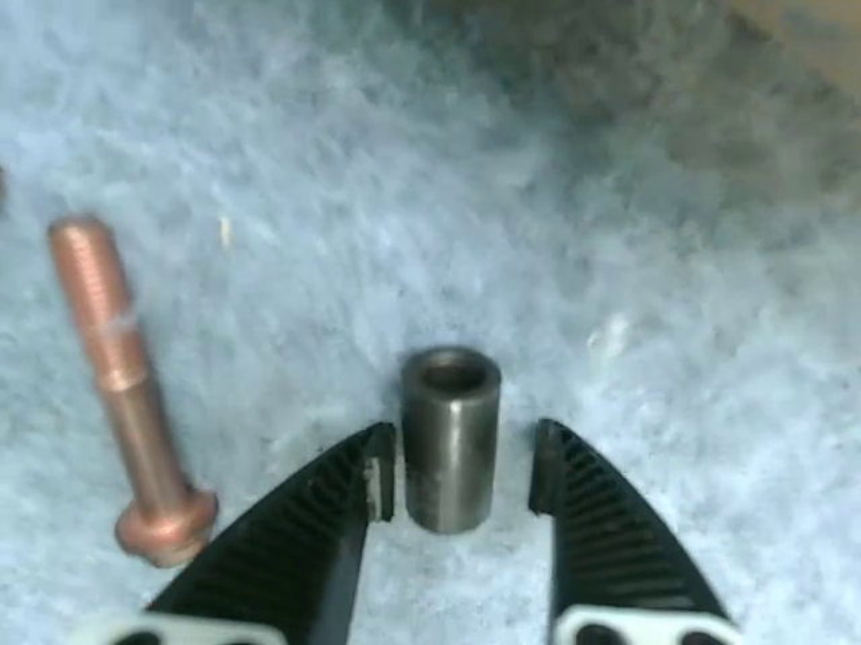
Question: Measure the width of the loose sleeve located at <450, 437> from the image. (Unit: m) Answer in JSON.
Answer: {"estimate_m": 0.017}

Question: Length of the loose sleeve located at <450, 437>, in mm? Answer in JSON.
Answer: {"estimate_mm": 37}

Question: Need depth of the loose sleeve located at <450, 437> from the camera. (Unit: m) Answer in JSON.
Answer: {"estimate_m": 0.105}

